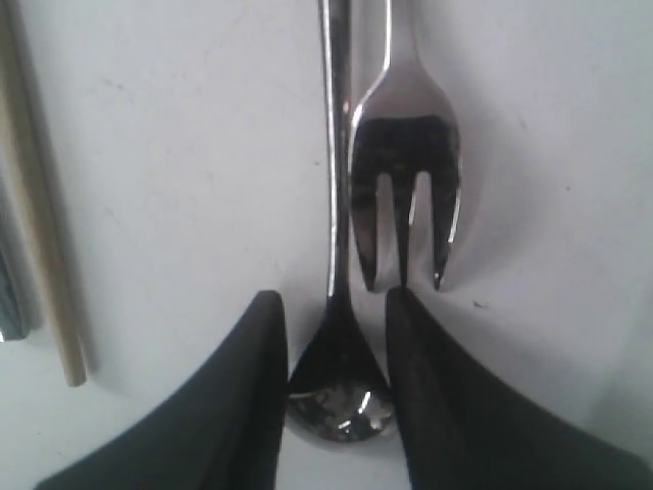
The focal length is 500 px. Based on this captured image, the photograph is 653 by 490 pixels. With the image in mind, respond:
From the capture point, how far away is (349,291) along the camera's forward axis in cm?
12.4

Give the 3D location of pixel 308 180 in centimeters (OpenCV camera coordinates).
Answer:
(-0.4, -1.0, 12.1)

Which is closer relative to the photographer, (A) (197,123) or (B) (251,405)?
(B) (251,405)

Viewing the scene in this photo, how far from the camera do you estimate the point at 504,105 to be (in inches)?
4.44

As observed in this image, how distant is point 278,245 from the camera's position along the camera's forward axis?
0.411ft

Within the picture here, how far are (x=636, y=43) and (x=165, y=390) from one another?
0.141m

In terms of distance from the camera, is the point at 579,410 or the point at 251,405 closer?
the point at 251,405

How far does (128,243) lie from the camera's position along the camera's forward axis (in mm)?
129

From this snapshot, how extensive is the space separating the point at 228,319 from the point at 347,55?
0.072 m

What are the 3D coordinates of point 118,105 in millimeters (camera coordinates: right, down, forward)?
(-49, -28, 121)

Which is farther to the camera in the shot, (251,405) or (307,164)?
(307,164)

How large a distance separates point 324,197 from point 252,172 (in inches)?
0.73

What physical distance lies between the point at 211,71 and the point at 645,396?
131mm

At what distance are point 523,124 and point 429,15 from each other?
0.104ft

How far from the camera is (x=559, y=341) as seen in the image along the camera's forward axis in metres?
0.124

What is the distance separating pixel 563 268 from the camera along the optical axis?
0.120 meters

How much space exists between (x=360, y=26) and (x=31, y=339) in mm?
119

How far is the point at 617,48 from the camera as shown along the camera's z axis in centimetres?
10.8

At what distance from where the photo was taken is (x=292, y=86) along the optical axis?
116mm

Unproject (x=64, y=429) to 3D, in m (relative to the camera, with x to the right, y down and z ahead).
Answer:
(-0.074, 0.059, 0.145)

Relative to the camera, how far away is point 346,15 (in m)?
0.110
